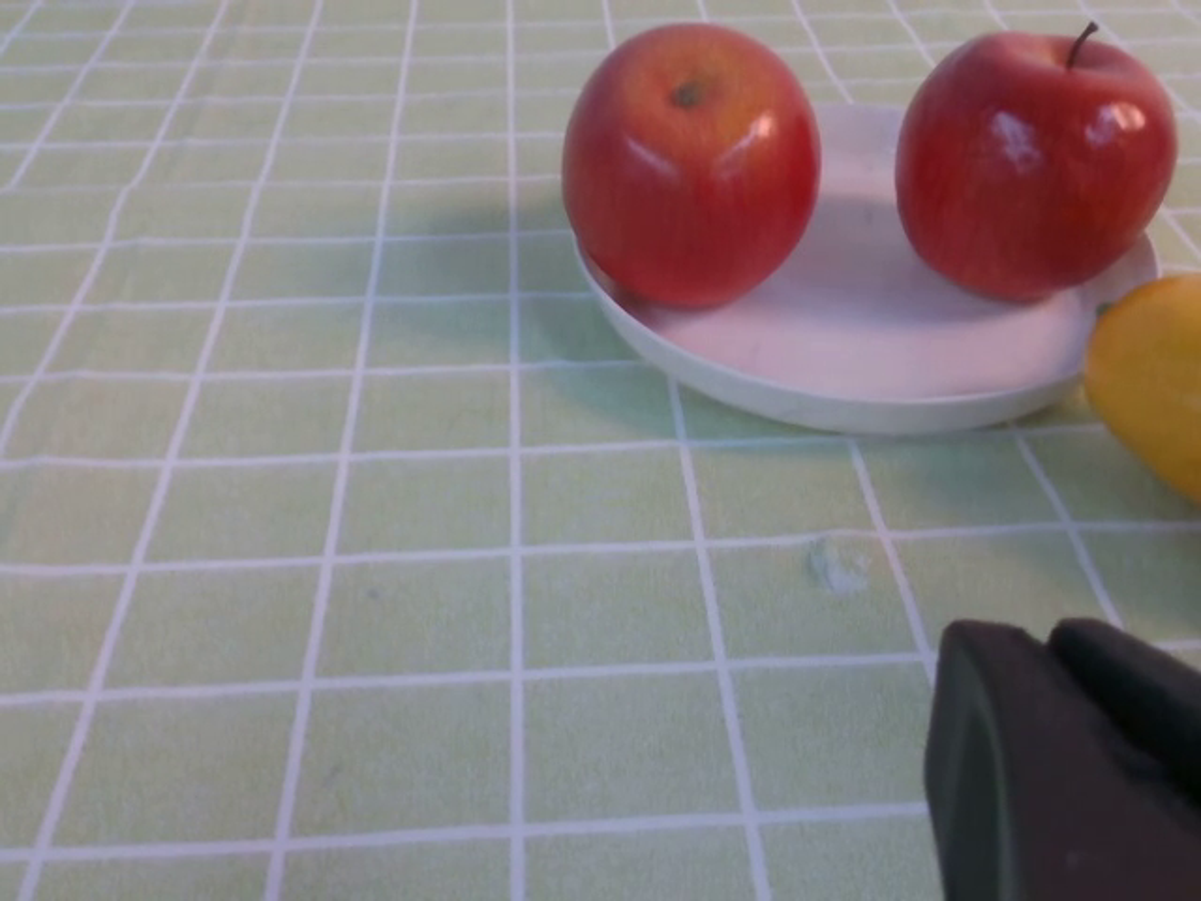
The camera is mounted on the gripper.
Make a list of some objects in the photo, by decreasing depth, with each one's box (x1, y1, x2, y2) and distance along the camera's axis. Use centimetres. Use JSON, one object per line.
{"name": "white plate", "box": [576, 105, 1160, 434], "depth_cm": 35.9}
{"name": "red apple", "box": [895, 24, 1177, 304], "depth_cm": 32.4}
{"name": "red apple", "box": [561, 23, 820, 308], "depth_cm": 31.6}
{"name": "yellow fruit", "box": [1083, 274, 1201, 503], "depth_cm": 28.3}

